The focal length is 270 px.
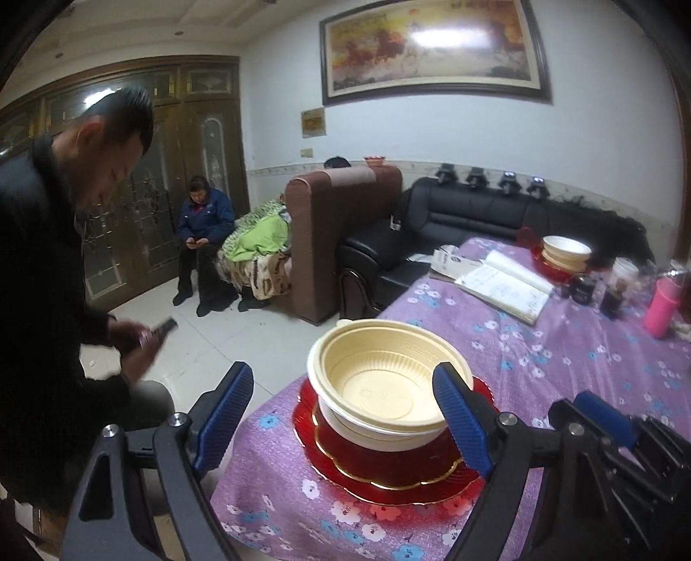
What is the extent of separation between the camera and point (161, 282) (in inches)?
94.20

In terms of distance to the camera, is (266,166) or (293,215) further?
(266,166)

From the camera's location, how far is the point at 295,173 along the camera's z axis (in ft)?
8.368

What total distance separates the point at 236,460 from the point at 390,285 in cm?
121.4

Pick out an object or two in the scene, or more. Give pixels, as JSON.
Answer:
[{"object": "phone", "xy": [167, 327]}]

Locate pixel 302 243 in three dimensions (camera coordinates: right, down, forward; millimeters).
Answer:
(-218, -261, 1421)

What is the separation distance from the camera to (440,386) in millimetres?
101

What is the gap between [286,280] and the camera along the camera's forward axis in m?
1.635

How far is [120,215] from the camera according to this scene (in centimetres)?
184.7

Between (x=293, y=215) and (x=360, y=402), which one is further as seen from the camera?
(x=293, y=215)

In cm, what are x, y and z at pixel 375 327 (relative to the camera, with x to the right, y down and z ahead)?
(3.5, 3.7, 27.2)

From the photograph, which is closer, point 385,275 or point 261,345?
point 385,275

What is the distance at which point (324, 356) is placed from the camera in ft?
0.744

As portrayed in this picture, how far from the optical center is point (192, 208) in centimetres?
189.7

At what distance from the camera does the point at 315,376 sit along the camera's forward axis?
196 mm

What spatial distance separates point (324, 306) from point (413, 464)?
1.474 meters

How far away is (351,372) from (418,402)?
0.240ft

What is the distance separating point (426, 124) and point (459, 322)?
1791mm
